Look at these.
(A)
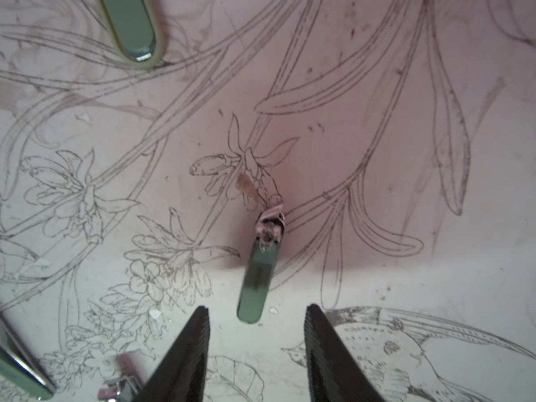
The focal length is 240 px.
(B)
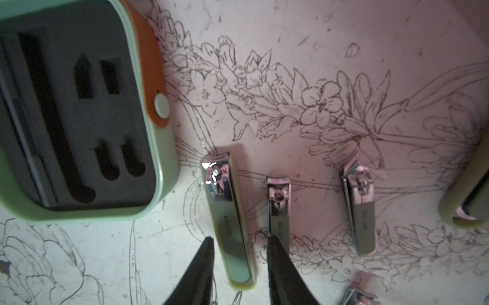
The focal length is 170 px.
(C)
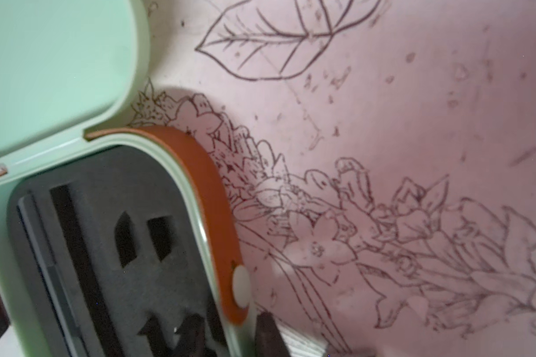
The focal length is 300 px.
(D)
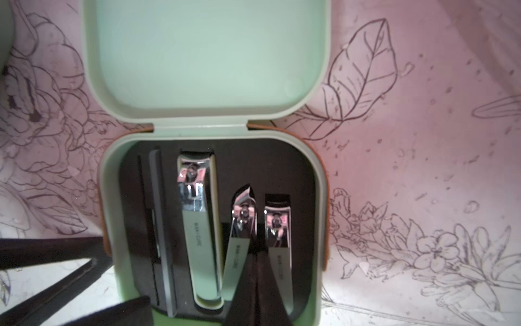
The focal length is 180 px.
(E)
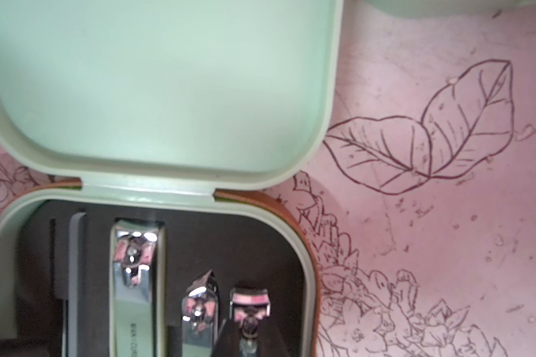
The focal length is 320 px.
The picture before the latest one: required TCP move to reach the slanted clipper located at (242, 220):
Left by 0.8 centimeters, then up by 2.2 centimeters, then forward by 0.6 centimeters.
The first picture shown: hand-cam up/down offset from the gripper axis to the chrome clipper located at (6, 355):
Down by 4.2 centimeters.
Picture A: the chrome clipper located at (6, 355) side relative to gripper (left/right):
Left.
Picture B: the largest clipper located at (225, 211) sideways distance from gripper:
Left by 0.9 centimeters.
